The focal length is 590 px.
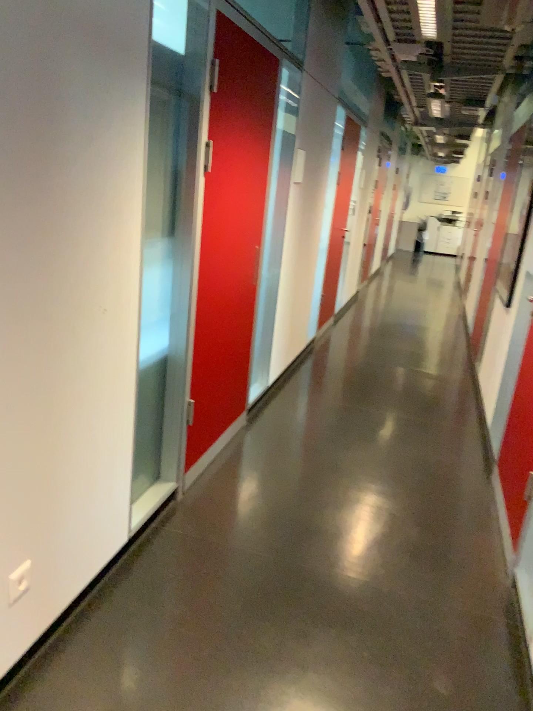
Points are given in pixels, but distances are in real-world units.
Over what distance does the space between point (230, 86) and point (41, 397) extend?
5.48 feet

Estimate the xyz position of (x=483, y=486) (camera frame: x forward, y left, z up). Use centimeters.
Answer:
(324, -119, -76)

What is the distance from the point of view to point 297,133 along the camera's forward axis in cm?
383

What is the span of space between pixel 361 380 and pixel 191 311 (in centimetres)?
264

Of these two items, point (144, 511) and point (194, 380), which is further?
point (194, 380)

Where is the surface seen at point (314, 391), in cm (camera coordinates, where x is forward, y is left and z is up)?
(448, -37, -33)

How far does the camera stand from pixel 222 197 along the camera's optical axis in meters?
2.73

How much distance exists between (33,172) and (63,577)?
4.16ft

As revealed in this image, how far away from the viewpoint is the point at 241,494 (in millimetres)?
2922

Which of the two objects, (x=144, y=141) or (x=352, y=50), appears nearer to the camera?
(x=144, y=141)

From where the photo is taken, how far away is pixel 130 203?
75.5 inches

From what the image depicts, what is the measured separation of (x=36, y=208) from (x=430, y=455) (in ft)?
9.23

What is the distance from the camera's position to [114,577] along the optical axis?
7.41 ft

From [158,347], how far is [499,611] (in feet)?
5.66

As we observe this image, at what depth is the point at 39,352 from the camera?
1.57m

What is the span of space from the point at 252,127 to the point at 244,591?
6.98 feet

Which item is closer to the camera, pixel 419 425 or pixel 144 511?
pixel 144 511

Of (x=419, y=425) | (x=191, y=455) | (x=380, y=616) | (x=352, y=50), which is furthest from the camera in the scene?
(x=352, y=50)

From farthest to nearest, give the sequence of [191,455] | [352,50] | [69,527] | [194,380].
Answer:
1. [352,50]
2. [191,455]
3. [194,380]
4. [69,527]

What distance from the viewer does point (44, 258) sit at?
1520mm

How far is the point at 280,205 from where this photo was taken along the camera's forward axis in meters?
3.76

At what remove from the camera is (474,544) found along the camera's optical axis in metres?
2.70

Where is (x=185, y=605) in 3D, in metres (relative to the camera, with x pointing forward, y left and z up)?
(2.13, 0.29, -0.93)
